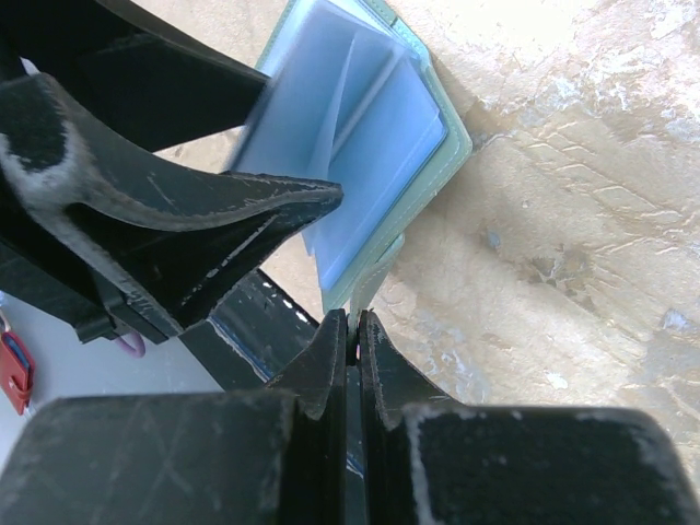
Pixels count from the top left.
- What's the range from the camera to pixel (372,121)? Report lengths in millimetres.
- The depth is 178 mm.
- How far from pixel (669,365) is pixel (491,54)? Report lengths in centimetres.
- approx 14.4 cm
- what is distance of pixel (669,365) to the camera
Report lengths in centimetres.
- It's roughly 16.7 cm from the lens.
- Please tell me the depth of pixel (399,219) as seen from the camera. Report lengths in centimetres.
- I'd say 17.1 cm.
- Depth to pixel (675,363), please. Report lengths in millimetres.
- 166 mm.
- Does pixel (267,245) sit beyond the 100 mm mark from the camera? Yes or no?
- yes
